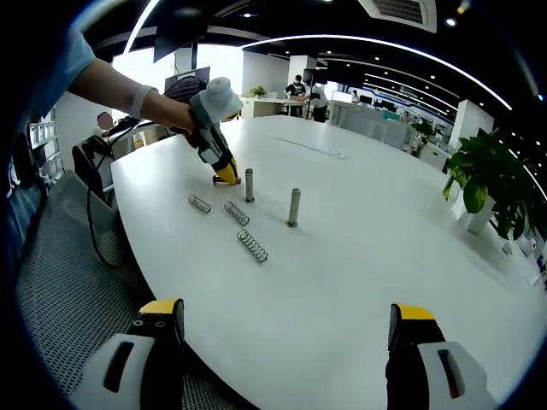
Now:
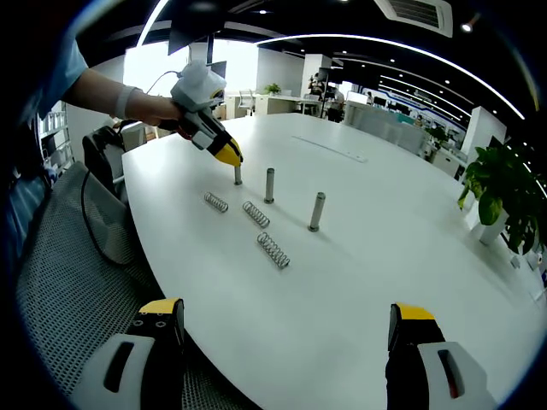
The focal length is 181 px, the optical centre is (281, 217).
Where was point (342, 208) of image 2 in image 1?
[322, 204]
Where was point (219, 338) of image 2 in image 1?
[202, 331]
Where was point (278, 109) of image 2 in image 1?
[263, 112]
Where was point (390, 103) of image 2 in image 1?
[376, 101]
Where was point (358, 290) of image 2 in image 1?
[338, 282]
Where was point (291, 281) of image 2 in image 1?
[270, 275]
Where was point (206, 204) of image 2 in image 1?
[190, 206]
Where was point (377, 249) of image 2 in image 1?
[357, 242]
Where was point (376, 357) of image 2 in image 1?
[360, 348]
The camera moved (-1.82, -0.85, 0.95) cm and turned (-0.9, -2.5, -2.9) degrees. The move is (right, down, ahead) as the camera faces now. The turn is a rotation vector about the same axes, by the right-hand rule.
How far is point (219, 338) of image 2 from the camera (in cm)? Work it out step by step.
Same point in image 1: (202, 331)
Lens distortion: too large to triangulate
Depth: about 13.5 cm
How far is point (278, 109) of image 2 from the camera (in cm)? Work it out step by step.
Same point in image 1: (263, 112)
Lens distortion: too large to triangulate
Depth: about 334.4 cm
